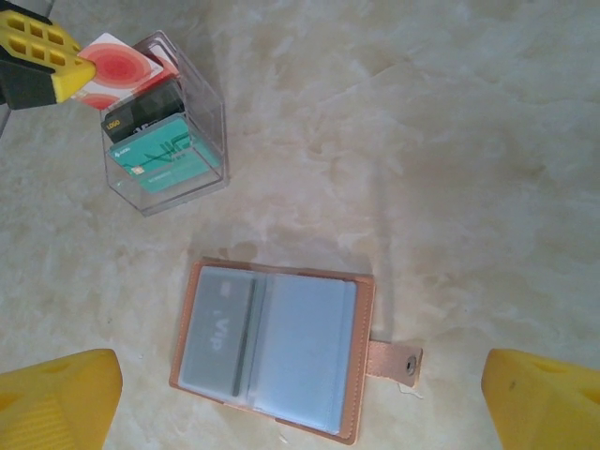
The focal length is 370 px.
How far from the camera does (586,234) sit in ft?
0.670

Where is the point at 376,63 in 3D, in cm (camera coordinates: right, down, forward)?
(6.2, -13.4, 29.8)

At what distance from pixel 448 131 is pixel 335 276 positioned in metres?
0.128

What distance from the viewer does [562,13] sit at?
0.242 meters

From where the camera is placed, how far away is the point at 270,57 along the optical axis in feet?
1.160

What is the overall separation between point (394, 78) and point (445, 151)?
0.253ft

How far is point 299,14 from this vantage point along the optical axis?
352mm

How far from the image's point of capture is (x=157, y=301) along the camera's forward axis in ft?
1.095

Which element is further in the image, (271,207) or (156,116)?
(156,116)

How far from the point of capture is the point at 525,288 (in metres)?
0.210

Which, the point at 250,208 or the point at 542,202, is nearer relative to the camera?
the point at 542,202

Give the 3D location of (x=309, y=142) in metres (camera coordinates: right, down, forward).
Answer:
(0.008, -0.072, 0.306)

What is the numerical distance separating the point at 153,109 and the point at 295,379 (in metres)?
0.255

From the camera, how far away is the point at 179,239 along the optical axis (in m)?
0.342

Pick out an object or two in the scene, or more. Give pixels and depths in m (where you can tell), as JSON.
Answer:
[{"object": "clear plastic box", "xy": [202, 104]}, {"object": "card holder", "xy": [309, 352], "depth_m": 0.249}]

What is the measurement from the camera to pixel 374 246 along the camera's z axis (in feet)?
0.845

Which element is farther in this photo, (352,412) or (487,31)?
(487,31)

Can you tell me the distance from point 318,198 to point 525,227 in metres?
0.141
